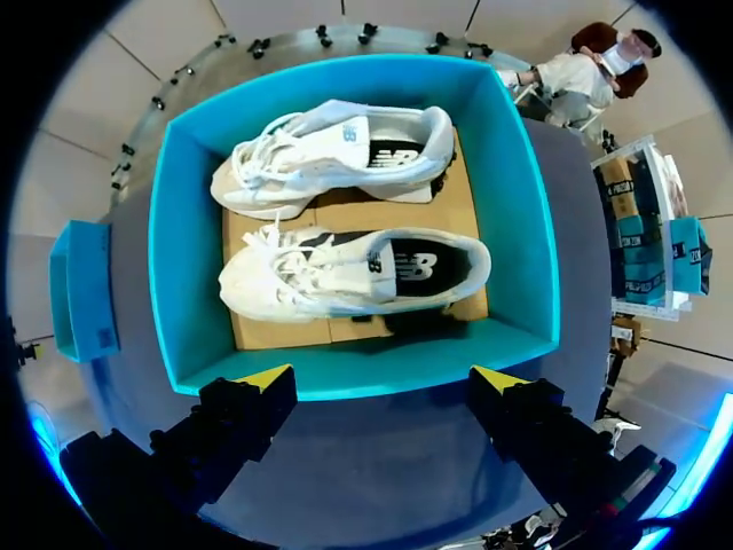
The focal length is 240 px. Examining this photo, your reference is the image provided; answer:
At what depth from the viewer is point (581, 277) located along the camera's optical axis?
0.314 metres

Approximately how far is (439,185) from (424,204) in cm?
3.2

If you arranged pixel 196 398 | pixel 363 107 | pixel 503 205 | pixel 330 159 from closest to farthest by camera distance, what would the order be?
pixel 330 159 < pixel 363 107 < pixel 503 205 < pixel 196 398

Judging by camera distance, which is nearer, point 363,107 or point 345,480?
point 363,107

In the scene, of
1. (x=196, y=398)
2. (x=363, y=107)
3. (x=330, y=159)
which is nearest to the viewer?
(x=330, y=159)

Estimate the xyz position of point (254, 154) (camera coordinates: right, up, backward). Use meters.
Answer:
(-0.125, 0.125, -0.188)

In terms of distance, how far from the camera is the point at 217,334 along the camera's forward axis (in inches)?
9.87

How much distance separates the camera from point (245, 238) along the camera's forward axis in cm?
20.6

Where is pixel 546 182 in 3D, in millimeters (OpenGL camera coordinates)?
(275, 166, -310)

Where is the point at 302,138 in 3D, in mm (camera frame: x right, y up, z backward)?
(-84, 152, -212)

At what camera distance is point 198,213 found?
0.229 meters

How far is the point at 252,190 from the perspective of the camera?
219 millimetres

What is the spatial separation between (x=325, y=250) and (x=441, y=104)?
9.25 inches

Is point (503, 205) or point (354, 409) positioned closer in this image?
point (503, 205)

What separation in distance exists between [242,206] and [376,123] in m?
0.181

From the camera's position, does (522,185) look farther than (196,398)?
No

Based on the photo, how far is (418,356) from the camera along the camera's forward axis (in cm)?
21.2

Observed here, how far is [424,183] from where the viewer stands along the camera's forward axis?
0.845 ft

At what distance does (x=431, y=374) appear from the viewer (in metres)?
0.171

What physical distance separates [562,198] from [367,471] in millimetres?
567

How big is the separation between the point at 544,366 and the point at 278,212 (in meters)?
0.454

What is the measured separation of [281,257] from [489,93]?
279 millimetres

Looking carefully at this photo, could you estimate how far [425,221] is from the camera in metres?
0.296
